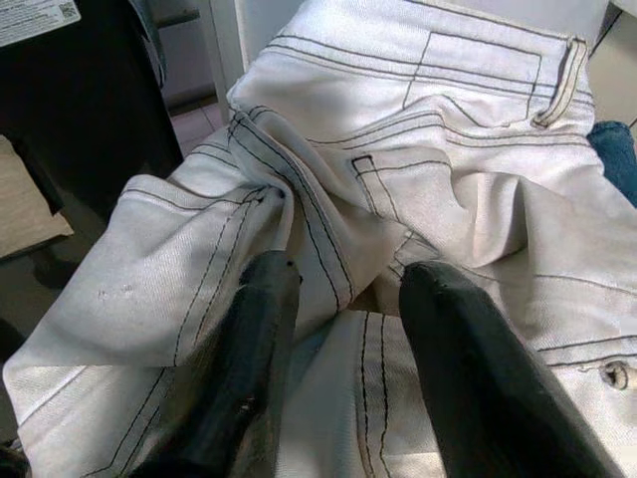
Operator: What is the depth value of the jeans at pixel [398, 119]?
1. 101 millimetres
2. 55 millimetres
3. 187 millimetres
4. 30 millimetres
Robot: 3.
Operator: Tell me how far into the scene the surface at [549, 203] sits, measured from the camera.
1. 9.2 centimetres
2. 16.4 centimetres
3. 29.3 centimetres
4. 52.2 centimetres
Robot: 2.
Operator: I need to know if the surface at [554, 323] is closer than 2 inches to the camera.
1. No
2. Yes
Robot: 1.
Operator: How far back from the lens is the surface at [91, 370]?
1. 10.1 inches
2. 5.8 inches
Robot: 2.
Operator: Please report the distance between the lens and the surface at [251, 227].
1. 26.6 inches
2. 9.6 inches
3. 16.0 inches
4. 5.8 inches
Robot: 4.
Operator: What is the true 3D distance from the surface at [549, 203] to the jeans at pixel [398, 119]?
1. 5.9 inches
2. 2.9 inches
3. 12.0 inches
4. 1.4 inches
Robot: 2.
